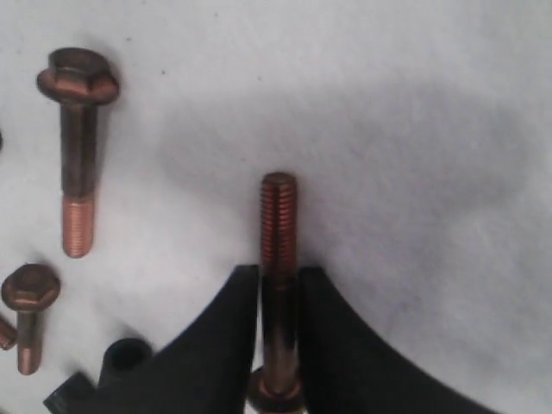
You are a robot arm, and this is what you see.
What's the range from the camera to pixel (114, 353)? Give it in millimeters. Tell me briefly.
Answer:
The camera is 135 mm from pixel (114, 353).
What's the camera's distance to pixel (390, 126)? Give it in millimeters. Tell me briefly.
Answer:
83 mm or so.
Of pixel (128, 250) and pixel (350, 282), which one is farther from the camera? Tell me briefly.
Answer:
Pixel (128, 250), I'd say.
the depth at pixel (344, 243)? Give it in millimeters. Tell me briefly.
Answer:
Around 97 mm.
